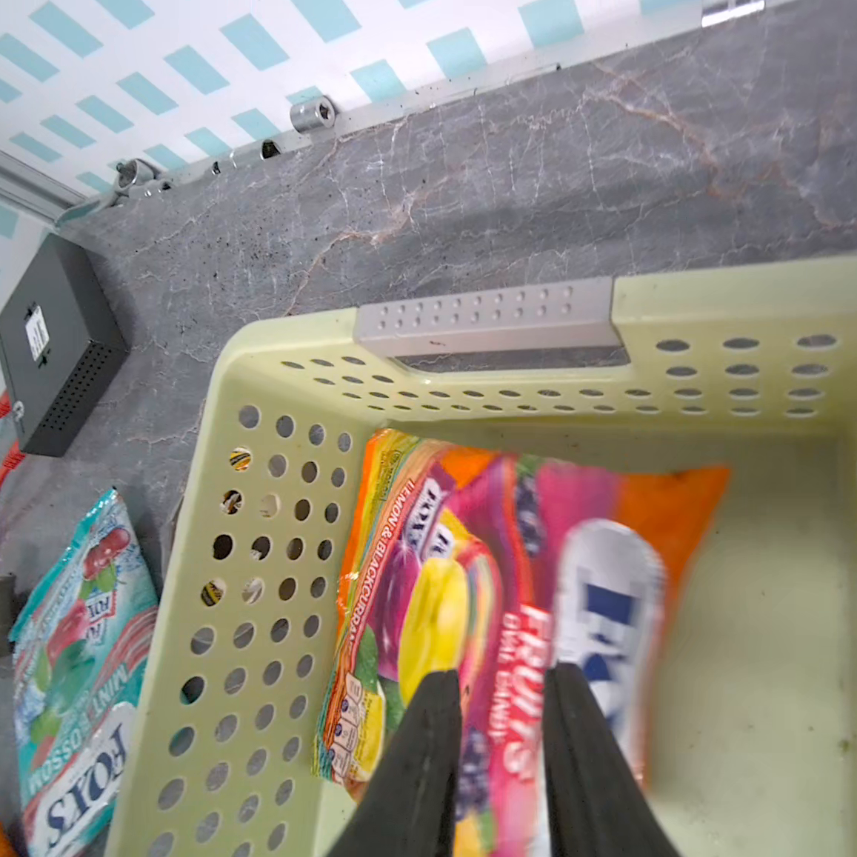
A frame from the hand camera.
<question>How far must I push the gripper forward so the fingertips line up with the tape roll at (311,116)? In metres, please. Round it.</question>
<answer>0.34 metres.</answer>
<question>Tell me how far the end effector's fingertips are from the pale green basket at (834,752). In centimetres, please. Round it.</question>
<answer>12 centimetres.</answer>
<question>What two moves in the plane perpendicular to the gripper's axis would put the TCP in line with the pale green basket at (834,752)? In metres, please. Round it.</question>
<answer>Right 0.10 metres, then down 0.06 metres.</answer>
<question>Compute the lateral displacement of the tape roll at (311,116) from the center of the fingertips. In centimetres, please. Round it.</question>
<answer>Left 13 centimetres.</answer>
